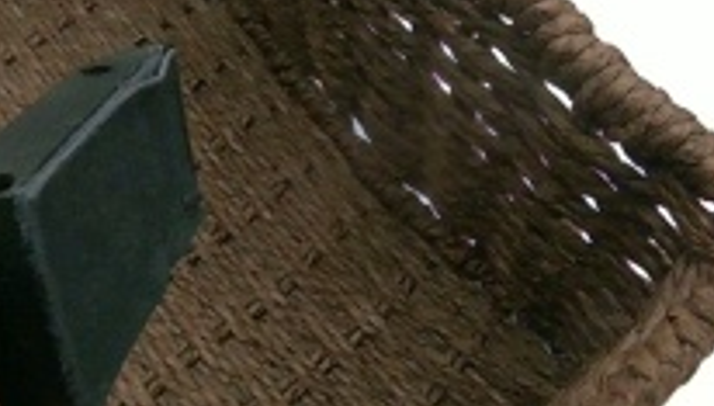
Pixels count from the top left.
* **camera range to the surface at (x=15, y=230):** 72 millimeters.
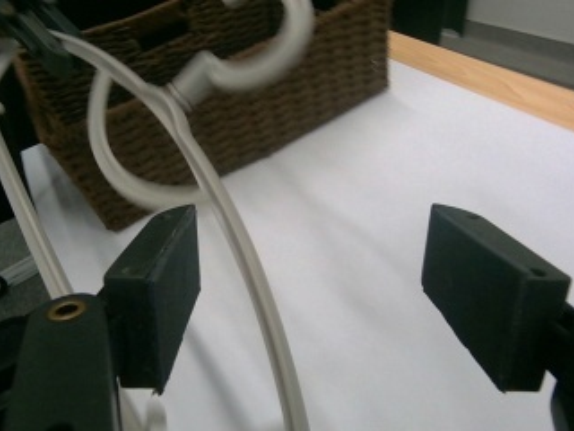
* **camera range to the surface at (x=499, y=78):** 498 millimeters.
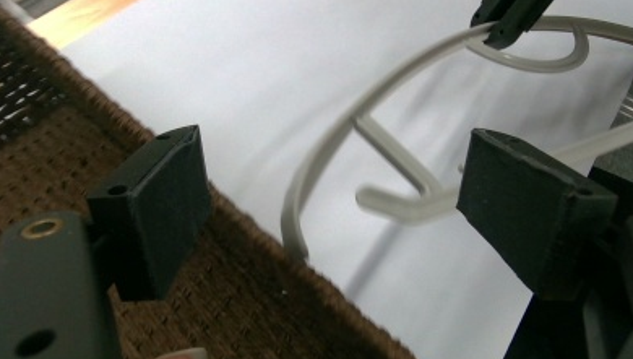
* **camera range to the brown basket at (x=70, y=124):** 323 millimeters.
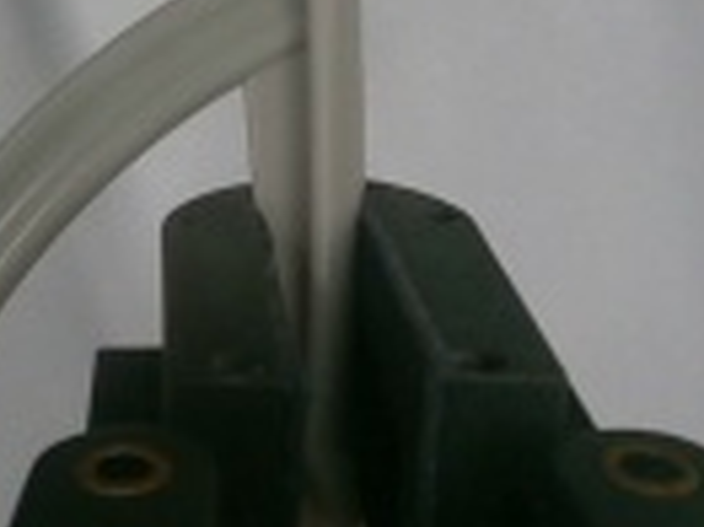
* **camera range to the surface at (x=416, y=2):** 234 millimeters.
